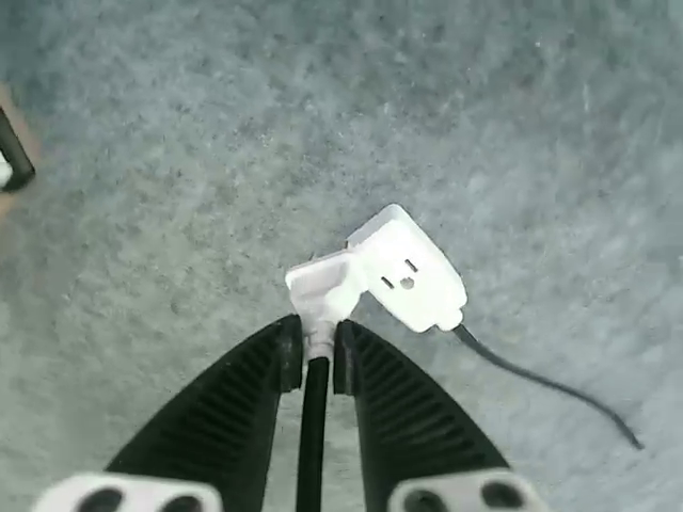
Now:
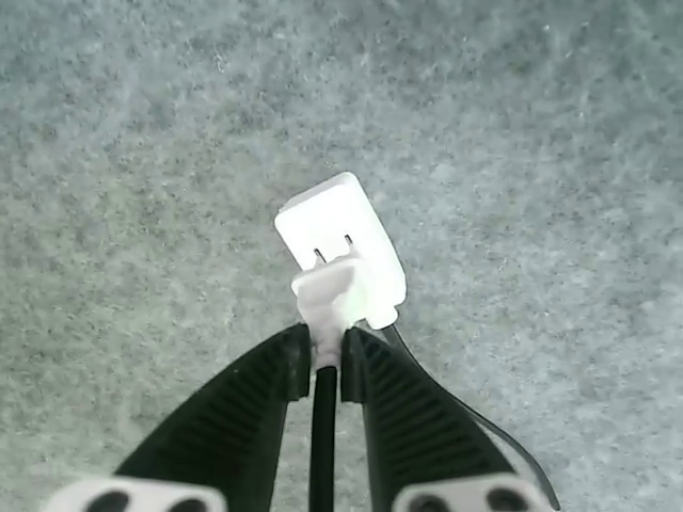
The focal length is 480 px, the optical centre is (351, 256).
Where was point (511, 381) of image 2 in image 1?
[575, 346]
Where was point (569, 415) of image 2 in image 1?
[635, 363]
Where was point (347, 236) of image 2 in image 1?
[407, 260]
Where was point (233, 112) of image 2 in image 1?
[284, 177]
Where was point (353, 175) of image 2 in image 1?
[398, 205]
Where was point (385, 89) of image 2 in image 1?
[410, 127]
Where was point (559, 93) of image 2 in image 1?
[562, 94]
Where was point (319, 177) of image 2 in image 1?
[368, 212]
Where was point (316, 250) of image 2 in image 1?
[383, 277]
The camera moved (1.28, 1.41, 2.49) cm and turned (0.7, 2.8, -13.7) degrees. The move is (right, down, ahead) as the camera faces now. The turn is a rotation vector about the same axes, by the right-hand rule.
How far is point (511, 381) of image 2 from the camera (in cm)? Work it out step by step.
Same point in image 1: (575, 346)
Lens distortion: small
Without the rotation = (575, 346) rotated by (-0.7, -2.8, 13.7) degrees = (520, 397)
Disparity in y = 397 - 381 = 16 px
Pixels from centre = 397 - 256 = 141 px
Depth = (focal length × move down - pixels from centre × move ahead) / disparity = (480 × 1.41 - 141 × 2.49) / 16 = (676.8 - 351.09) / 16 = 325.71 / 16 = 20.4 cm
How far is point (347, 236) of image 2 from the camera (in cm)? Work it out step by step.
Same point in image 1: (407, 260)
Lens distortion: small
Without the rotation = (407, 260) rotated by (-0.7, -2.8, 13.7) degrees = (380, 276)
Disparity in y = 276 - 236 = 40 px
Pixels from centre = 276 - 256 = 20 px
Depth = (focal length × move down - pixels from centre × move ahead) / disparity = (480 × 1.41 - 20 × 2.49) / 40 = (676.8 - 49.8) / 40 = 627 / 40 = 15.7 cm
